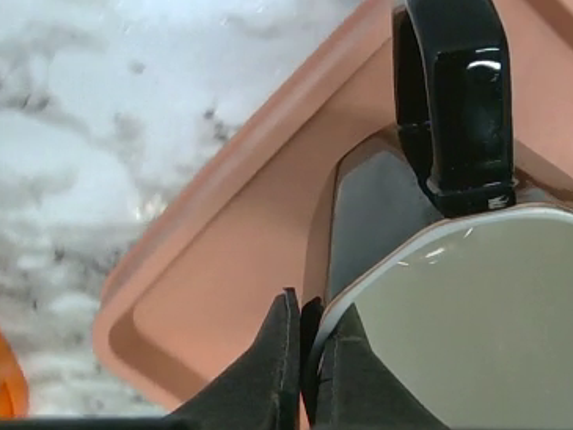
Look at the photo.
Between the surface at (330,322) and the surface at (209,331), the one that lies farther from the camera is the surface at (209,331).
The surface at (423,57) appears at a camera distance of 10.7 cm.
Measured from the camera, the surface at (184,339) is 27.4 cm away.
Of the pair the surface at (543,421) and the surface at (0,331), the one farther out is the surface at (0,331).
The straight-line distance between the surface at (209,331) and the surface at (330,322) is 16.2 cm.
